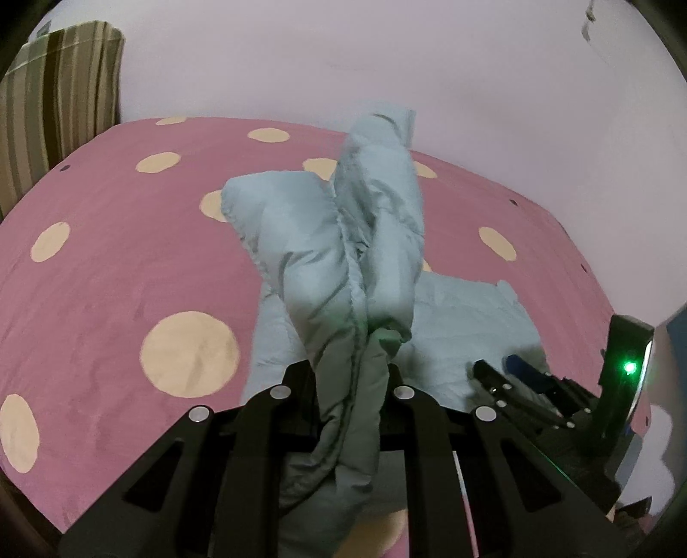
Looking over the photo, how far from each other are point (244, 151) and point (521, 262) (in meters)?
0.666

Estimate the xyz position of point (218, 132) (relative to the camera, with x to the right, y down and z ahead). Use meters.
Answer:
(-0.335, -0.393, 0.561)

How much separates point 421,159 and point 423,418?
785 millimetres

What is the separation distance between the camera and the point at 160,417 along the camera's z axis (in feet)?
0.546

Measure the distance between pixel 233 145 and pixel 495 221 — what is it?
0.669 meters

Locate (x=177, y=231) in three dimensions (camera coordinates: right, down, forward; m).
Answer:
(-0.236, -0.070, 0.314)

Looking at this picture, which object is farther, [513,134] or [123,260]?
[513,134]

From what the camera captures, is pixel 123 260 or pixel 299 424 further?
pixel 123 260

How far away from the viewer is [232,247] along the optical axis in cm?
32.3

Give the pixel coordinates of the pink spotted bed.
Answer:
[107,292]

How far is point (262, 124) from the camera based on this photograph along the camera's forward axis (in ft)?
2.077

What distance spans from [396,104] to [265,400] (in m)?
0.826

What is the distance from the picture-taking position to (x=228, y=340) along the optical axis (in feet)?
0.783

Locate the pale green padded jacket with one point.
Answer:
[369, 240]

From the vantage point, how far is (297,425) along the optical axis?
6.9 cm

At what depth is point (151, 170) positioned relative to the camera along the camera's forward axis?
0.402 meters

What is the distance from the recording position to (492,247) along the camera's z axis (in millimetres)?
486

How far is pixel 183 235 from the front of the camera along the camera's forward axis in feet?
1.025

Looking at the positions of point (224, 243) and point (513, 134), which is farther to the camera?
point (513, 134)
